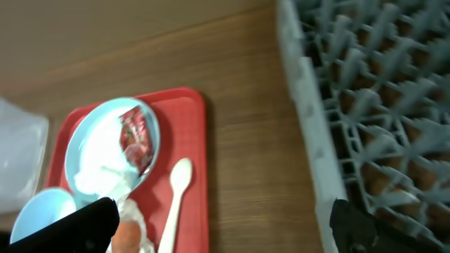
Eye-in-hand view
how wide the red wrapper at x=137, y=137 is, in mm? Roughly 55 mm.
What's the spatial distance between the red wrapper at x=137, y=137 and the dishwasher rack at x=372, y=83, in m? That's roughly 0.364 m.
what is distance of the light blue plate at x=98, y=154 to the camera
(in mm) It's about 406 mm away.
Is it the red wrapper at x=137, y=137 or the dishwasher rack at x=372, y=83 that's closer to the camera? It looks like the dishwasher rack is nearer.
